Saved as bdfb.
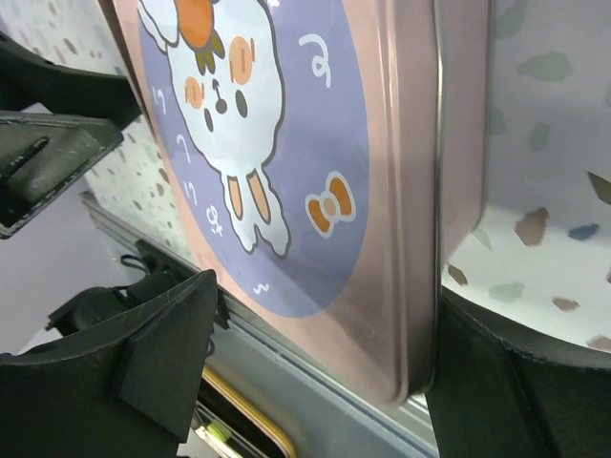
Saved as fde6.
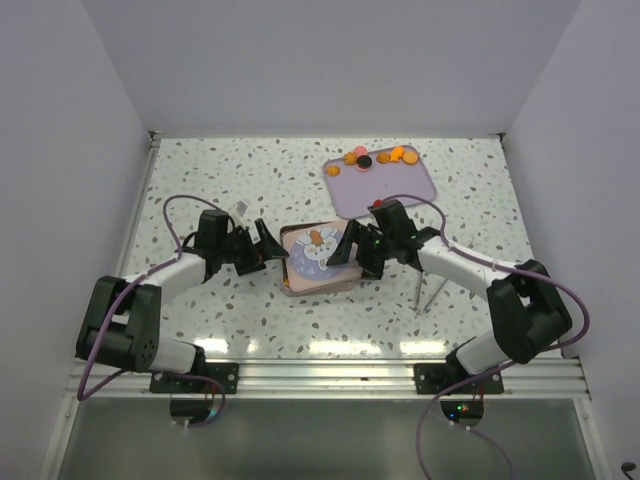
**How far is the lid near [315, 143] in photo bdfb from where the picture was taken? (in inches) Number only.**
4

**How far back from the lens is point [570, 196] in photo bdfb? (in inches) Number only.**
6

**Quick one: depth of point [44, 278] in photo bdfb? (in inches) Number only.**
26

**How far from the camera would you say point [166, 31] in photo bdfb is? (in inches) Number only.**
6

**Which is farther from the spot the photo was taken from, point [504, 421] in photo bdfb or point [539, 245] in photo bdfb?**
point [539, 245] in photo bdfb

